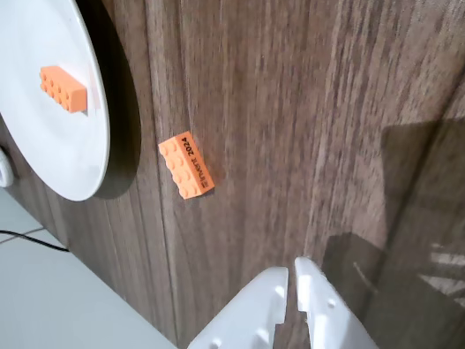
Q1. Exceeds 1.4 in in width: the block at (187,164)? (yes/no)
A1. no

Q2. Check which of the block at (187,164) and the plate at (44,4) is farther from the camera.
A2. Farther: the plate

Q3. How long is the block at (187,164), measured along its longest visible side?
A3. Around 1.4 in long.

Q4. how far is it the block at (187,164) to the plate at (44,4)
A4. My estimate is 6.1 in.

